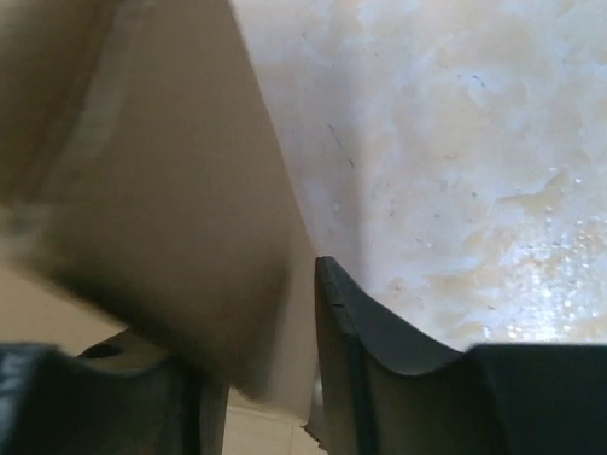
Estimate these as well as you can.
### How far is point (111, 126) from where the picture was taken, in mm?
It's 59 mm away.

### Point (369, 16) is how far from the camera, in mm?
The camera is 217 mm from point (369, 16).

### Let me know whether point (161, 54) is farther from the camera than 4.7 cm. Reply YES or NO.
YES

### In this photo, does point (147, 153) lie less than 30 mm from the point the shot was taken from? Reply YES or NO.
NO

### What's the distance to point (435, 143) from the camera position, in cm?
It's 21.0 cm away.

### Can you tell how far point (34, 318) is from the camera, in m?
Roughly 0.240 m from the viewpoint.

